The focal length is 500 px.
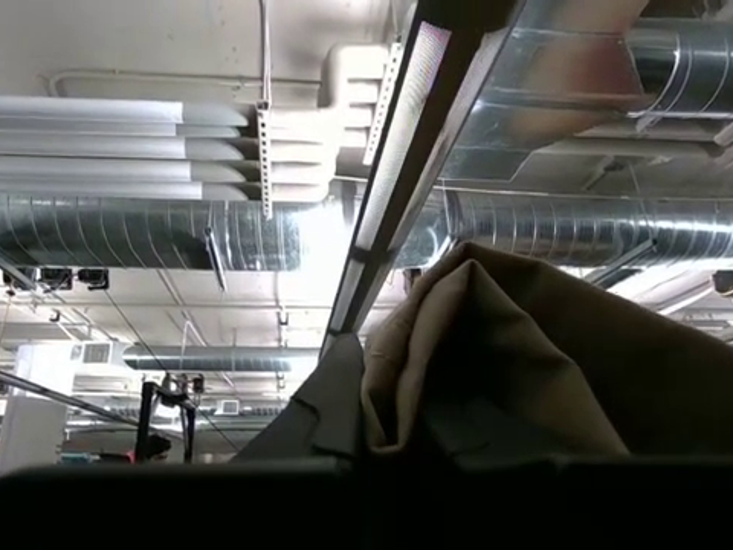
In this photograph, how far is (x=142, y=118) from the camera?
6.096 feet

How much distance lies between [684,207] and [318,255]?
193.6cm

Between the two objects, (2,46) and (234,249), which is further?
(234,249)

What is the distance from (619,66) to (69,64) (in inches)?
81.75

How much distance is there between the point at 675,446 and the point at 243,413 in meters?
4.95

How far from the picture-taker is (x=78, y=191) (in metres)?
2.20

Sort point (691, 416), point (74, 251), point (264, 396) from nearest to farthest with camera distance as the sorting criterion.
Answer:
point (691, 416) → point (74, 251) → point (264, 396)

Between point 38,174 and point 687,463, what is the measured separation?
2.52 metres

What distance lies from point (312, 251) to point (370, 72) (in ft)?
3.12

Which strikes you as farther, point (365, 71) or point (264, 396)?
point (264, 396)

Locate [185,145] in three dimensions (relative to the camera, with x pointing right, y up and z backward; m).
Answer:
(-0.752, 0.534, -1.991)

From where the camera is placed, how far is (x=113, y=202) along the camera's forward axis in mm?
2275

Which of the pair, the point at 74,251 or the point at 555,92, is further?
the point at 74,251

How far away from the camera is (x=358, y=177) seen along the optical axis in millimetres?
2507

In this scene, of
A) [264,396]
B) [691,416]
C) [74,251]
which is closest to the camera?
[691,416]

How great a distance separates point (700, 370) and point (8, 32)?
236.5 centimetres

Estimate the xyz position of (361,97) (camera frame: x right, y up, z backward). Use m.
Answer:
(-0.026, 0.691, -1.930)

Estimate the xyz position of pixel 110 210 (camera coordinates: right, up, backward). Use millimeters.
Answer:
(-1231, 312, -2275)

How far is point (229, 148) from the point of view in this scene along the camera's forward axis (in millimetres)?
2016

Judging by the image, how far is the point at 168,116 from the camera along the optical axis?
6.118ft

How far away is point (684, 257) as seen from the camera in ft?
9.28

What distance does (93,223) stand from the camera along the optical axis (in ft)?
7.50

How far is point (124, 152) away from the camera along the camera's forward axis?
198.2cm
